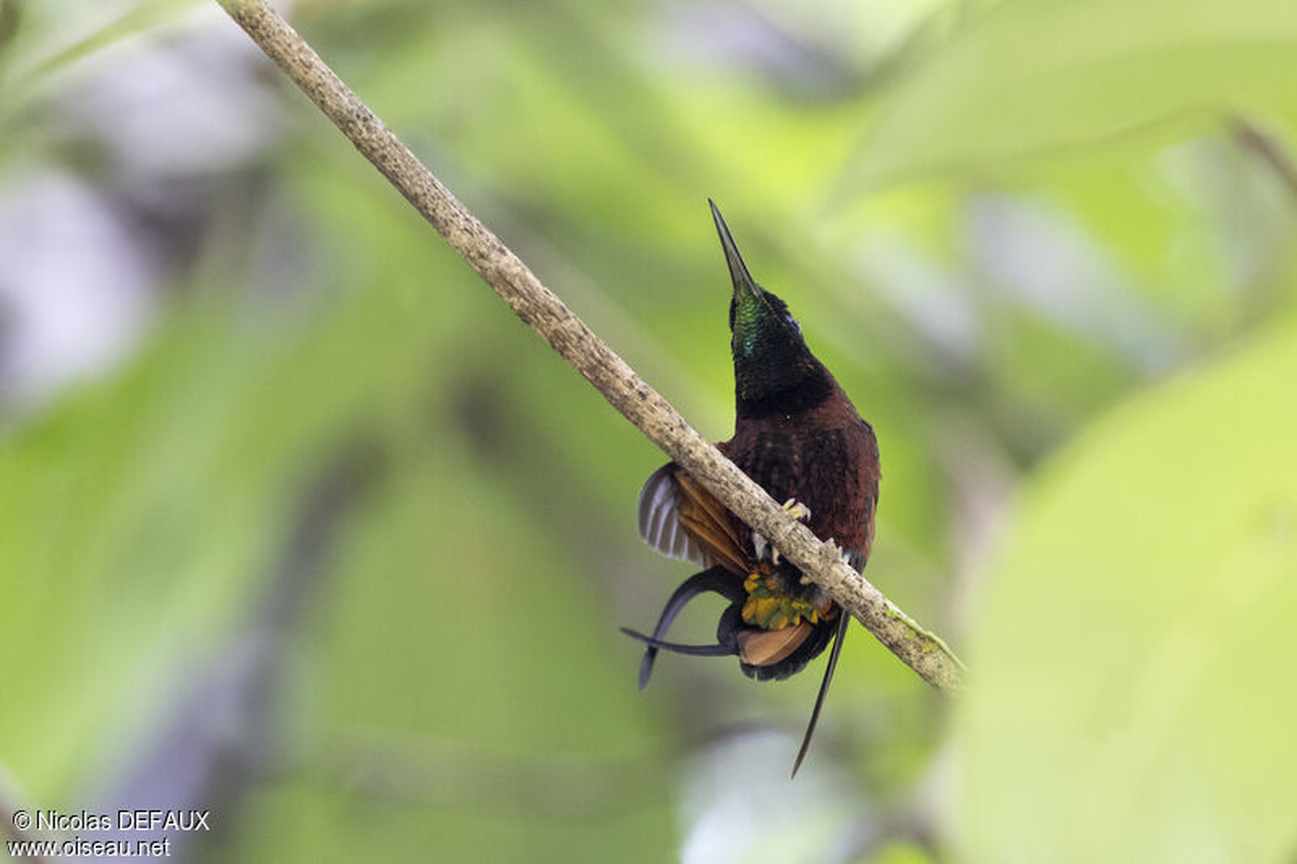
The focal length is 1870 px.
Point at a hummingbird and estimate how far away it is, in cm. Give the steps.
Position in the image: (793, 470)
Edges: (715, 208), (793, 772)
Apparent span = sqrt((793 - 715)^2 + (772 - 208)^2) = 569 px
Actual span ≈ 13.0 cm
Distance from the camera = focal length * actual span / apparent span = 1870 * 13.0 / 569 = 42.7 cm
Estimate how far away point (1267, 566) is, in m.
0.275
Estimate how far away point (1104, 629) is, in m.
0.272
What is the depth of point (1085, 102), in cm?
31.5
